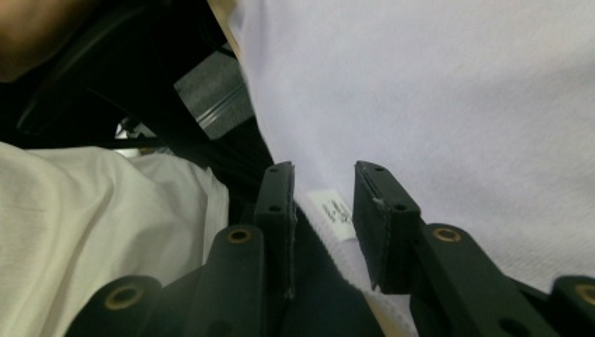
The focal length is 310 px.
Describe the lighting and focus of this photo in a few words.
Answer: Dim and slightly soft
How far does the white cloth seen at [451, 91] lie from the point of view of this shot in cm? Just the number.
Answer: 16.9
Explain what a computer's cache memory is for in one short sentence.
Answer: It keeps frequently used data close to the processor so it can be accessed quickly.
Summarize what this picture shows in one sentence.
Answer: A black two-fingered gripper is positioned at the edge of a white cloth with a small tag, with more white fabric and a dark area to the left.
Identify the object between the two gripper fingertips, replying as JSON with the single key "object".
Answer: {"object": "small white fabric tag with dark printing"}
